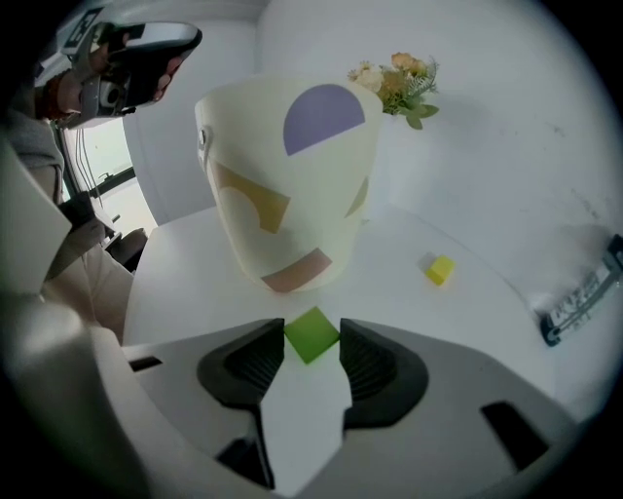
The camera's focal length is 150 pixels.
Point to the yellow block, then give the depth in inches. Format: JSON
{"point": [440, 270], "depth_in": 7.0}
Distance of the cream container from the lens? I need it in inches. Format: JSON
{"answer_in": 3.5}
